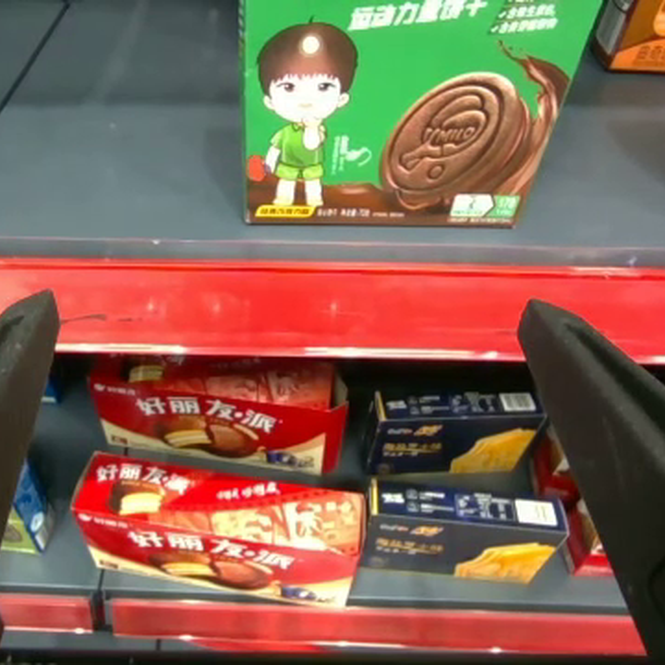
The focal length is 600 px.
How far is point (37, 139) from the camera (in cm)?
31.1
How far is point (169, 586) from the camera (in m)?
0.532
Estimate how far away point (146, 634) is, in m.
0.555
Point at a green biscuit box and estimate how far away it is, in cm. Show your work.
Pixel: (412, 93)
Endpoints: (244, 113), (558, 113)
Size in the image = 558 - 244 = 314 px
Physical size ≈ 11.0 cm
Depth = focal length × physical size / size in the image = 600 × 11.0 / 314 = 21.0 cm
